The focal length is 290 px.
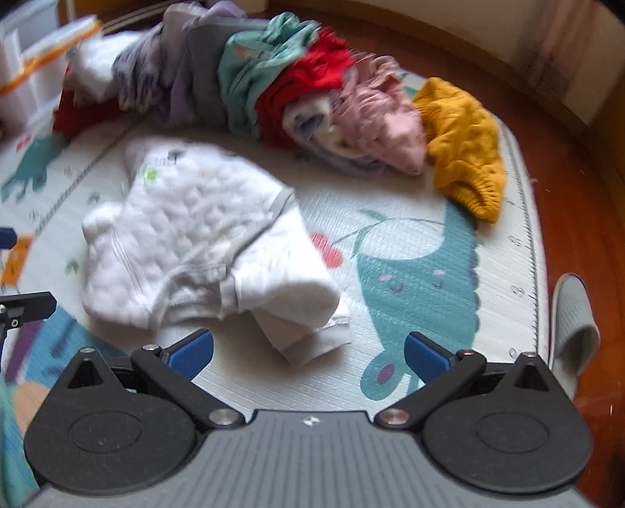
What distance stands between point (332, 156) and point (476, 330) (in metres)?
0.312

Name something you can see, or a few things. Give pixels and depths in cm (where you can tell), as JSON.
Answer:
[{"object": "play mat", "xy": [410, 195], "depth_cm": 42.1}, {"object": "mustard knit", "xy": [465, 149], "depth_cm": 40.8}, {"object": "grey slipper", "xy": [574, 328]}]

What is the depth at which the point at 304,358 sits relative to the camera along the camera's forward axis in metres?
0.275

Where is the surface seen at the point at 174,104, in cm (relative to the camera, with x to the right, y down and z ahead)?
(-22.0, -25.9, 36.9)

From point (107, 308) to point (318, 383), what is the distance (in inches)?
8.73

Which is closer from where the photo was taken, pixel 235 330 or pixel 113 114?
pixel 235 330

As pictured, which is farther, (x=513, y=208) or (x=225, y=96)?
(x=513, y=208)

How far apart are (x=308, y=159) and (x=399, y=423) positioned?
422mm

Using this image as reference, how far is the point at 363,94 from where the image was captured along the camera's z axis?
38.5 centimetres

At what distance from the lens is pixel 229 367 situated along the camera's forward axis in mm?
271

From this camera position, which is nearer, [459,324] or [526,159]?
[459,324]

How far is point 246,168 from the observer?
319mm

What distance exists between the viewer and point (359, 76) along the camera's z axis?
17.00 inches

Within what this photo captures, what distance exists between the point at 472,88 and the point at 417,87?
1.070 feet

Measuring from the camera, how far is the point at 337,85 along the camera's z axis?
1.121ft

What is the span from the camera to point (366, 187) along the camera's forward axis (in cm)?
41.5

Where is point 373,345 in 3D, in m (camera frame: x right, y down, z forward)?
(0.064, 0.084, 0.304)

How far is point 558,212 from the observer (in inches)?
19.81
